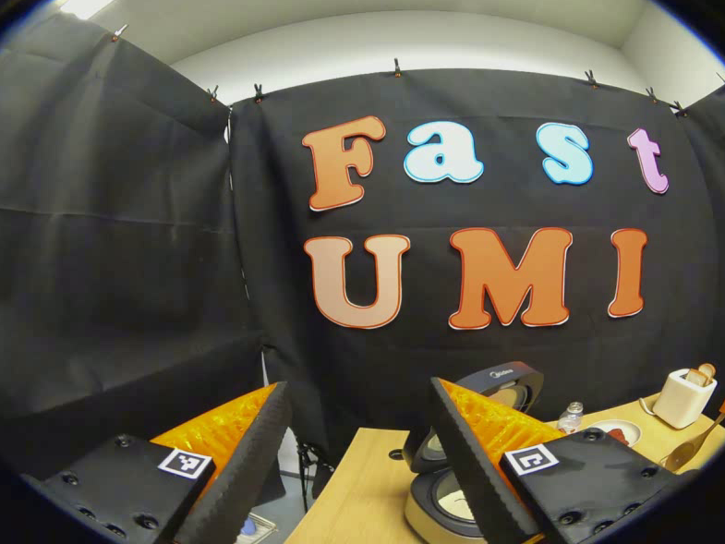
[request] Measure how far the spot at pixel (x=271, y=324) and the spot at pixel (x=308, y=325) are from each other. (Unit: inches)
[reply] 5.3 inches
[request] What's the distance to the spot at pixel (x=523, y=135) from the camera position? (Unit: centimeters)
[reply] 71.2 centimeters
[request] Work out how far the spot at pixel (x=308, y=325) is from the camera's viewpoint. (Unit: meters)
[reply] 0.990 meters
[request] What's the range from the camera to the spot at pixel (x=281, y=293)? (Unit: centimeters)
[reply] 96.9 centimeters
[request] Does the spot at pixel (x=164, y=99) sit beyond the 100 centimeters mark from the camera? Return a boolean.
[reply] false
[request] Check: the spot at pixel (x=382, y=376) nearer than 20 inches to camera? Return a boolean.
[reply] false
